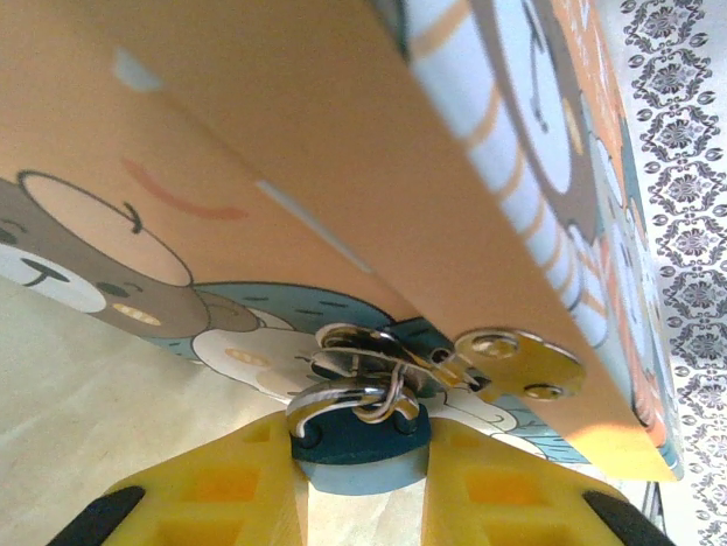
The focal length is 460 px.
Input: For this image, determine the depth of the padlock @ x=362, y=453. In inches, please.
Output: Depth: 3.1 inches.
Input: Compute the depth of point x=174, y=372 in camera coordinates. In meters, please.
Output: The camera is 0.098 meters from point x=174, y=372.
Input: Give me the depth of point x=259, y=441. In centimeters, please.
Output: 8.0 centimeters.
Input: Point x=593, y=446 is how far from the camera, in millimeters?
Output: I'd say 87 millimeters.
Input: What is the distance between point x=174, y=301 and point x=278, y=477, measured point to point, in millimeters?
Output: About 33 millimeters.
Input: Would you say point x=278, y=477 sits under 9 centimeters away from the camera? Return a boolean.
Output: true
